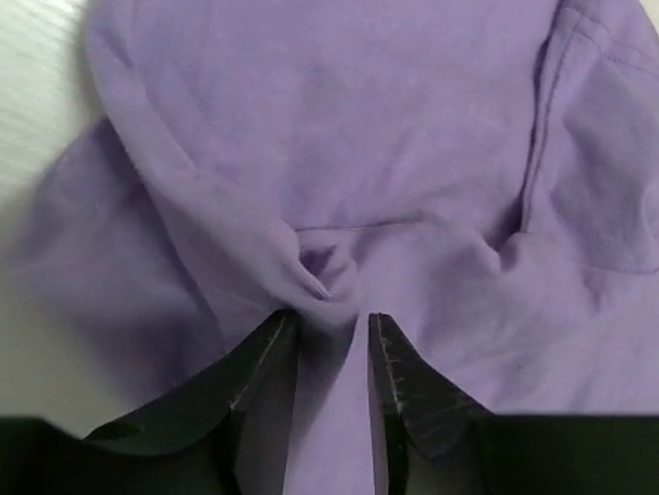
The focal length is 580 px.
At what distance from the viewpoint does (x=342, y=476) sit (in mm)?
185

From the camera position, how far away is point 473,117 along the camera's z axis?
0.614ft

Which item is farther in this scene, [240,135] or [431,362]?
[431,362]

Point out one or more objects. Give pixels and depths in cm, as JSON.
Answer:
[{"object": "cloth", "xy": [378, 77], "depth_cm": 17.2}]

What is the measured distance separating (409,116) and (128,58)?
8.2 cm

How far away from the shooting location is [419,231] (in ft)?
0.576

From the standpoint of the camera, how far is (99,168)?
5.70 inches

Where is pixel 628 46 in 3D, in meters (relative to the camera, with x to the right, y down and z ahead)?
(0.115, -0.077, 0.219)

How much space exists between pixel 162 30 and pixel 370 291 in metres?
0.089

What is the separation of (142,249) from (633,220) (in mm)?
151

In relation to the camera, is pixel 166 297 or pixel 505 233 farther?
pixel 505 233

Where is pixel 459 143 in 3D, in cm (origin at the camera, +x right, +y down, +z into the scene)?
(4.2, -3.3, 18.6)

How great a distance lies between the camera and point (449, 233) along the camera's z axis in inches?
6.95

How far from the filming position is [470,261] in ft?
0.576

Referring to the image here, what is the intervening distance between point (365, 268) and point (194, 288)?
4.8 centimetres

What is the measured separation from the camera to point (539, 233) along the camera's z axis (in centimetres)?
19.0

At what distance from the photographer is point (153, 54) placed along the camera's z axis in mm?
146

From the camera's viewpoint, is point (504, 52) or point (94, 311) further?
point (504, 52)
